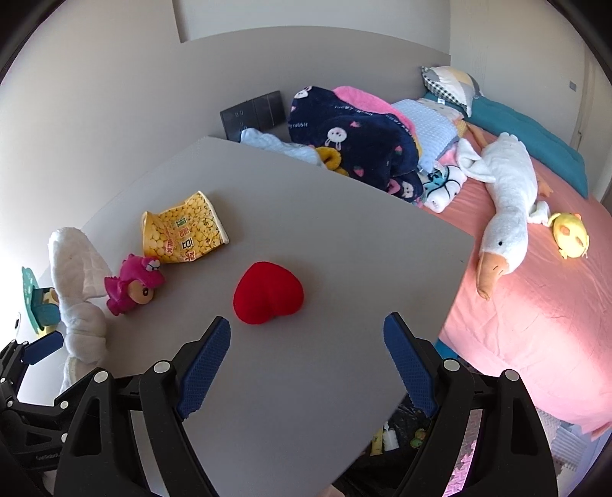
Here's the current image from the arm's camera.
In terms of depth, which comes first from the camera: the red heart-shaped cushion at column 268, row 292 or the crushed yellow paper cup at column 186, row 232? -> the red heart-shaped cushion
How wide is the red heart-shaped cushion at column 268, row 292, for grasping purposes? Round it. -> 0.05m
